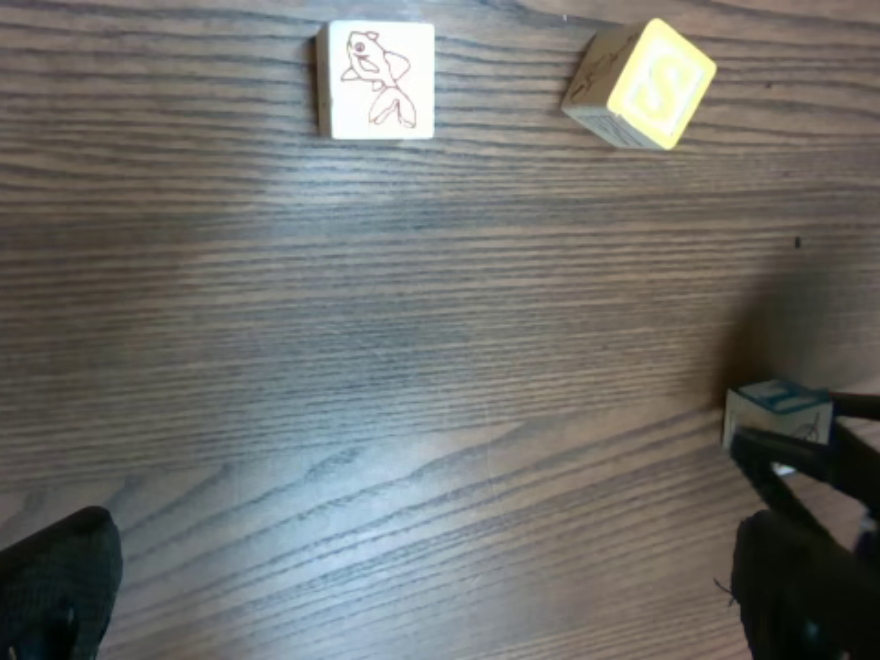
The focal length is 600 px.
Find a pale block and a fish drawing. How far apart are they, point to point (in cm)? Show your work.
Pale block: pixel (644, 74), depth ≈ 18.1 cm
Fish drawing: pixel (378, 65), depth ≈ 16.0 cm
Gap in the image plane ≈ 8.0 cm
Depth gap = 18.1 − 16.0 = 2.1 cm
Straight-line distance = √(gap in the image plane² + depth gap²) = √(8.0² + 2.1²) = 8.3 cm
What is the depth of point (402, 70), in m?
0.162
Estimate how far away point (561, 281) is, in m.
0.230
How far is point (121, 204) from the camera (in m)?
0.181
